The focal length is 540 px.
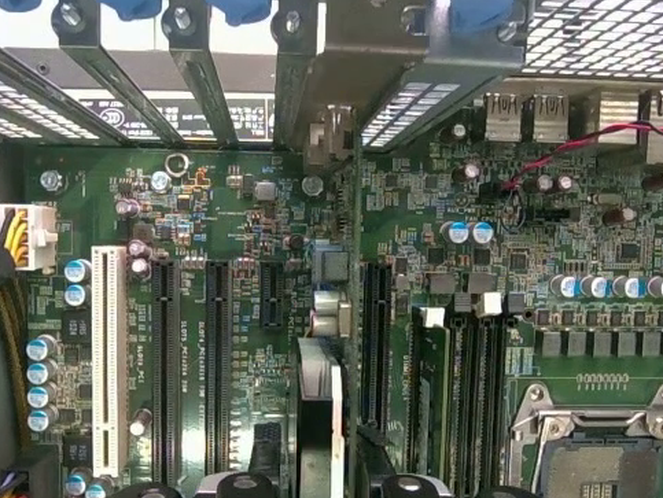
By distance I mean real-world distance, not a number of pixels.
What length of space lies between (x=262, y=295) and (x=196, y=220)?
0.039 metres

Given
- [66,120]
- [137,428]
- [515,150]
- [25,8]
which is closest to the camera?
[25,8]

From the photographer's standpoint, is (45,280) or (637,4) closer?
(637,4)

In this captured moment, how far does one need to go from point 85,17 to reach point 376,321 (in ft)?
0.488

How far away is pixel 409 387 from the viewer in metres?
0.216

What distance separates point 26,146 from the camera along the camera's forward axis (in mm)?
197

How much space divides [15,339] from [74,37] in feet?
0.459

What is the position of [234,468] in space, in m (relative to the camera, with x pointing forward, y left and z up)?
(0.208, 0.039, -0.087)

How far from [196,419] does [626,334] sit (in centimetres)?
17.3

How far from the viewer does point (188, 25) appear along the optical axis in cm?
10.0

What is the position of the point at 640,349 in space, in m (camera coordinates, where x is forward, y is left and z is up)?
(0.222, -0.123, -0.040)

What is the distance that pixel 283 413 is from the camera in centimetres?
21.0

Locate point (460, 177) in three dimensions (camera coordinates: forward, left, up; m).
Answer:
(0.212, -0.049, 0.027)

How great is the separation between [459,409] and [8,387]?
17.6cm

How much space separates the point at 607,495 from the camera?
225 millimetres

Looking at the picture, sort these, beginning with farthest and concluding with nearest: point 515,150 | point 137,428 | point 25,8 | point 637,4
point 515,150, point 137,428, point 637,4, point 25,8

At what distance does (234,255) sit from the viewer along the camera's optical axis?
20.8 centimetres

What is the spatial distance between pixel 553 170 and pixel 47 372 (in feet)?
0.692

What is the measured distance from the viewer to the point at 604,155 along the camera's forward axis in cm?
21.6

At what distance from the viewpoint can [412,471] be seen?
0.215m

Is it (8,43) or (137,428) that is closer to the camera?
(8,43)

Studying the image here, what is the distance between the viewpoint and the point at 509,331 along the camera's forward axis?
0.221 metres

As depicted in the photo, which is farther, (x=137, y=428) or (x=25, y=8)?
(x=137, y=428)
